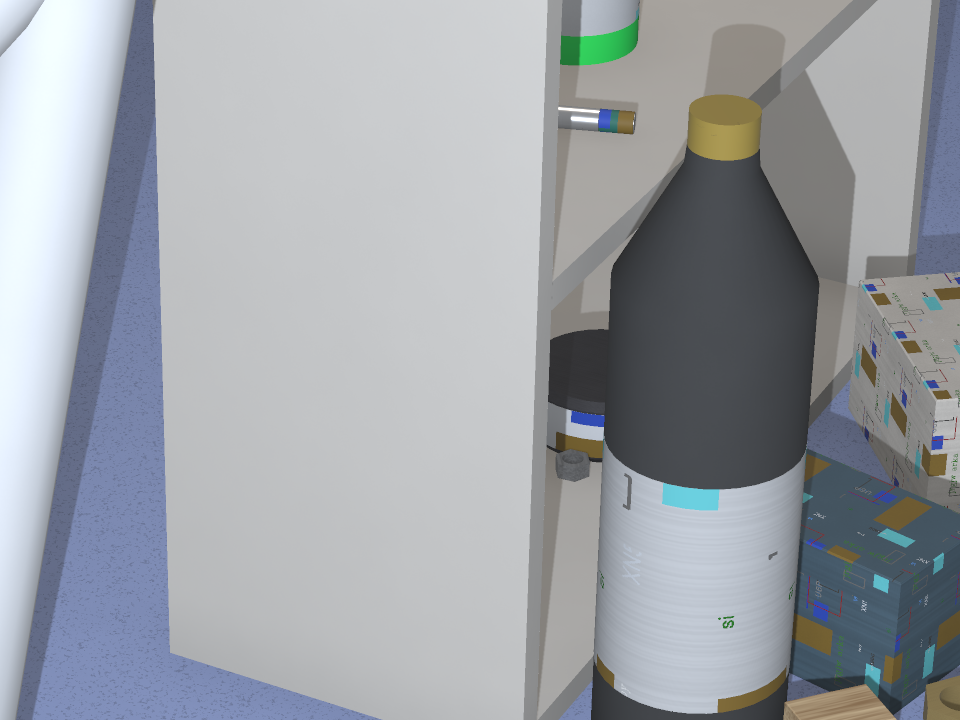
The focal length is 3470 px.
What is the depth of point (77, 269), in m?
1.132
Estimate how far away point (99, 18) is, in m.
1.088
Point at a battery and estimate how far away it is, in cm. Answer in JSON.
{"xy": [596, 119], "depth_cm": 157.2}
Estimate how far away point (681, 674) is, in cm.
151.3
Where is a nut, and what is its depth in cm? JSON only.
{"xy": [572, 465], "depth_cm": 173.9}
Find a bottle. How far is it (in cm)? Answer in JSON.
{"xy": [704, 440], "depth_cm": 145.5}
